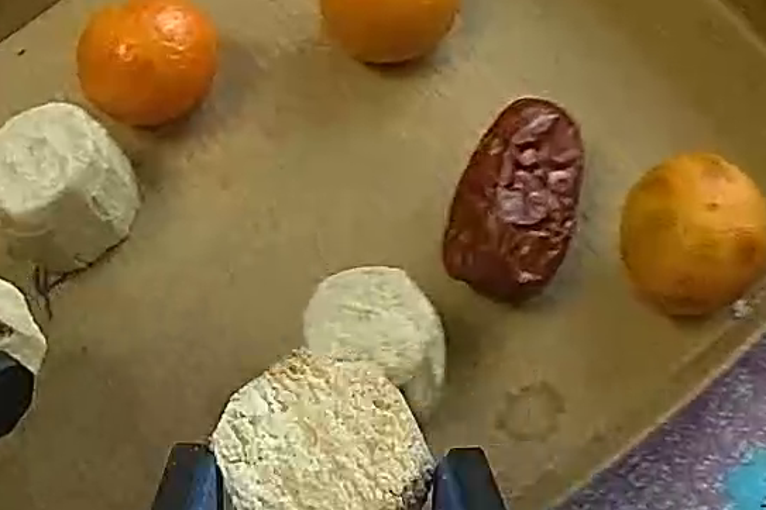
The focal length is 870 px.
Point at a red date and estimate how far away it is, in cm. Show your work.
Pixel: (515, 197)
Opposite edges: (458, 179), (576, 218)
Apparent size = √((576 - 458)² + (218 - 179)²) = 124 px
True size ≈ 2.6 cm
Depth = focal length × true size / apparent size = 870 × 2.6 / 124 = 18.2 cm
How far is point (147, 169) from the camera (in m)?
0.220
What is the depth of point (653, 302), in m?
0.183
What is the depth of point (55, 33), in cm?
25.0
